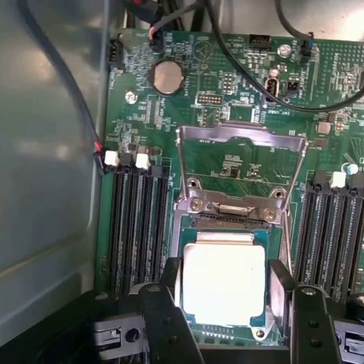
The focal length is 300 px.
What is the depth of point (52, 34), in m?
0.141
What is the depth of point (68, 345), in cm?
8.3
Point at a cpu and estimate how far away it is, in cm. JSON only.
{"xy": [222, 281], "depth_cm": 14.1}
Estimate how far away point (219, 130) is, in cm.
13.8
